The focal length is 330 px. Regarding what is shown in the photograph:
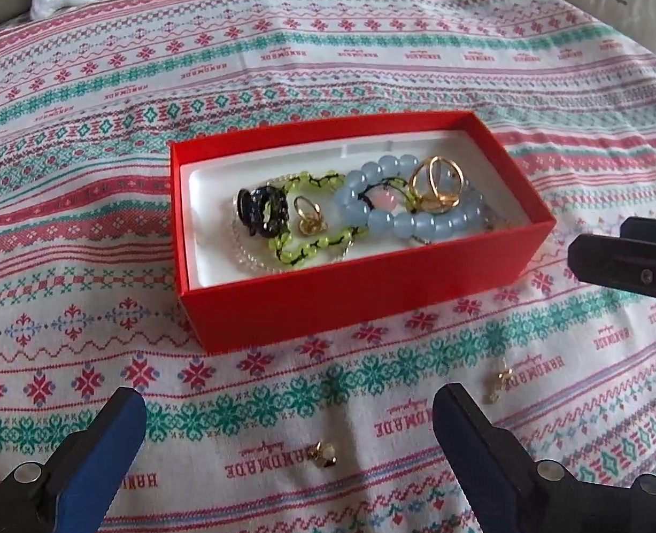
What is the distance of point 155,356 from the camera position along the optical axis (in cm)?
17.5

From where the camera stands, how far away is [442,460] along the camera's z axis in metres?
0.164

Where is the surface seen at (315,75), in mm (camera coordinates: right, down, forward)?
(-8, -168, 316)

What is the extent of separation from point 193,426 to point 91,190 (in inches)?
6.60

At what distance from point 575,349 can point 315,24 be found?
1.223 feet

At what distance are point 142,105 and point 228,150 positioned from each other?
0.124 m

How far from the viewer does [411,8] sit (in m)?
0.385

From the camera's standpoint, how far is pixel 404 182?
0.205m

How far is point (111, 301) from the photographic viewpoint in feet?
0.595

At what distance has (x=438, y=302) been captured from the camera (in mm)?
207

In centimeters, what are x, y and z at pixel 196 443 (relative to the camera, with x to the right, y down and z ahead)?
(-5.8, 8.1, 15.7)

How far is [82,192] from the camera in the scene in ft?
0.727

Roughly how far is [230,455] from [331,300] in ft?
0.281

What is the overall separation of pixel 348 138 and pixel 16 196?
0.239 meters

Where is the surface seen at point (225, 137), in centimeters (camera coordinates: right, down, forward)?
(-5.5, -7.0, 19.9)

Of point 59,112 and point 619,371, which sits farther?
point 59,112

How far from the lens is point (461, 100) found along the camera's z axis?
329 mm

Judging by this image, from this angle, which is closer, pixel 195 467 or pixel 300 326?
pixel 195 467

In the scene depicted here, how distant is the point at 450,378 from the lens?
7.34 inches

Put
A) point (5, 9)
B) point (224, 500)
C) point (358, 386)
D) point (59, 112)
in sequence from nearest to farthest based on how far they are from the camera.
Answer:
point (224, 500), point (358, 386), point (59, 112), point (5, 9)

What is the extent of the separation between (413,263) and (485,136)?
112 millimetres

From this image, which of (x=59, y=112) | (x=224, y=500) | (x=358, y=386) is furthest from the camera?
(x=59, y=112)

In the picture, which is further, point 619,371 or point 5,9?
point 5,9
